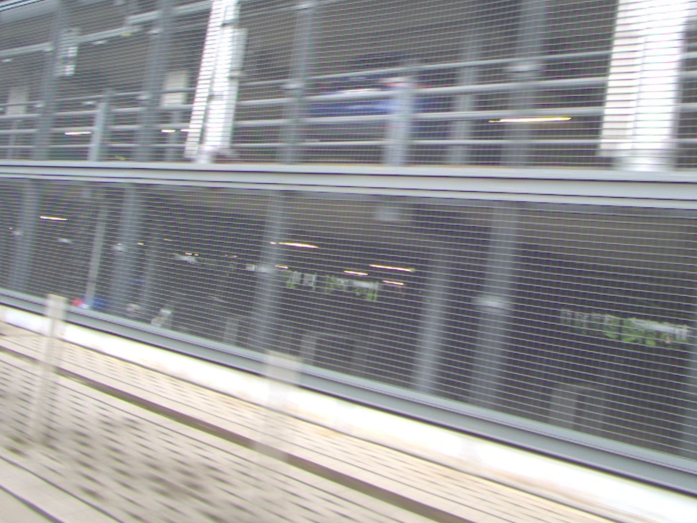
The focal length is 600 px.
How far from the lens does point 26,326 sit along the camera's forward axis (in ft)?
28.7

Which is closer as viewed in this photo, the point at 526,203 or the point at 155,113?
the point at 526,203

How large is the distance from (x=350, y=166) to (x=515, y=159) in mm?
1761

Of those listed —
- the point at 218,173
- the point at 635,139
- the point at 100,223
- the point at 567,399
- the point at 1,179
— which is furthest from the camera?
the point at 567,399

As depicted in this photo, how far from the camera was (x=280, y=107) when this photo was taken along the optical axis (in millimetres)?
6263

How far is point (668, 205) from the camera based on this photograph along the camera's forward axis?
376 centimetres

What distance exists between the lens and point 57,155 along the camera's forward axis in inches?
347

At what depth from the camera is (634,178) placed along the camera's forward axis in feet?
12.8

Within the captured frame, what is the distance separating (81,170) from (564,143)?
641cm

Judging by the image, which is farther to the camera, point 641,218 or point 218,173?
point 218,173

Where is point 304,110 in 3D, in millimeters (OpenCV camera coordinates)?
(-422, -1474, 6199)

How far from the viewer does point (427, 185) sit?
497cm

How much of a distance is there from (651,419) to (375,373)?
4.81m

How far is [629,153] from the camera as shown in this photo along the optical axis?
13.1 feet

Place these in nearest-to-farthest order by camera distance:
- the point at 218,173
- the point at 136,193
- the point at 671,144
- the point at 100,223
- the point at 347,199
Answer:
the point at 671,144
the point at 347,199
the point at 218,173
the point at 136,193
the point at 100,223

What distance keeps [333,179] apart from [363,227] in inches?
129

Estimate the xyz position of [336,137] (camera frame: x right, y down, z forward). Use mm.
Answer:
(-95, -1104, 5602)

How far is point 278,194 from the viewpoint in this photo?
6086mm

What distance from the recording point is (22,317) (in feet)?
29.1

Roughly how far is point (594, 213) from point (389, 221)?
178 centimetres

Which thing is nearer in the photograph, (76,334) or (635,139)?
(635,139)

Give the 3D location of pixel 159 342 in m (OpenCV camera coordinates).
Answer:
(-2.06, 0.87, 6.95)

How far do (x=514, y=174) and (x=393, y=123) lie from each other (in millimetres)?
1387
